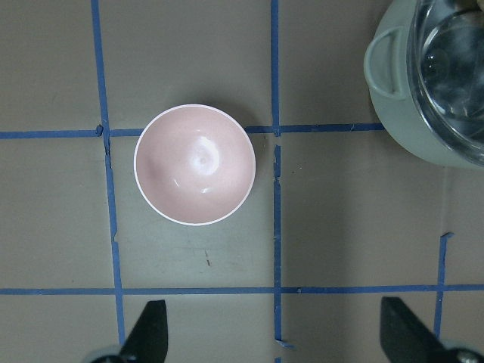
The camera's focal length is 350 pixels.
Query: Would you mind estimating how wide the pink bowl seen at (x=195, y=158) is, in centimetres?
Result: The pink bowl seen at (x=195, y=158): about 14.8 centimetres.
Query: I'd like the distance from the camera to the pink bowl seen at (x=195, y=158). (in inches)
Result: It's about 19.2 inches away.
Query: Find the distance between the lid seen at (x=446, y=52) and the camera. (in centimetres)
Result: The lid seen at (x=446, y=52) sits about 42.2 centimetres away.
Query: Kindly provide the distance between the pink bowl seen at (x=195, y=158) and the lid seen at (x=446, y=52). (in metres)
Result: Around 0.342 metres.
